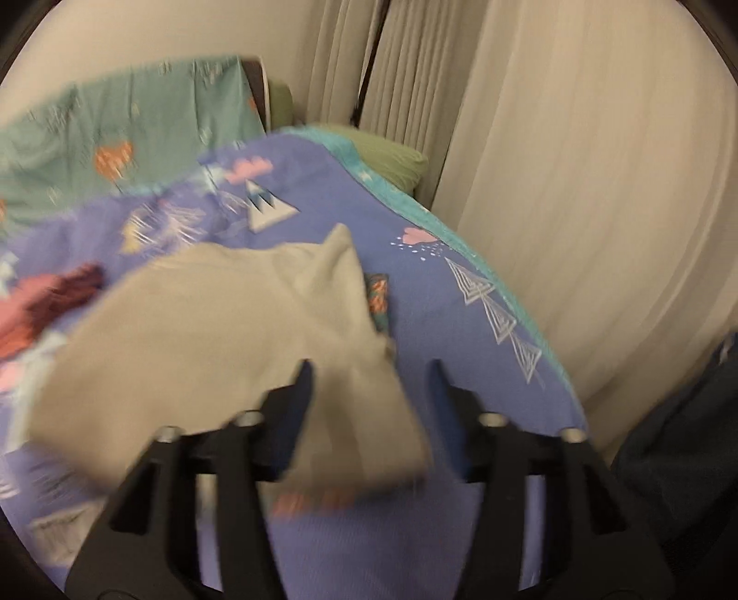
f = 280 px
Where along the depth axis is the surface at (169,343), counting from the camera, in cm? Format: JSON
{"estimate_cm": 14}
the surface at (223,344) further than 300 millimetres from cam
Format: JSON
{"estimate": false}
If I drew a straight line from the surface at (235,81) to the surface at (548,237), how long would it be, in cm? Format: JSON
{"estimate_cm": 110}
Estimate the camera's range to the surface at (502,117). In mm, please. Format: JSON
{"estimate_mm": 536}
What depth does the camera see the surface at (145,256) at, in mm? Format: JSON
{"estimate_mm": 363}
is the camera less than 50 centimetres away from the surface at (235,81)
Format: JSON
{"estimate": false}
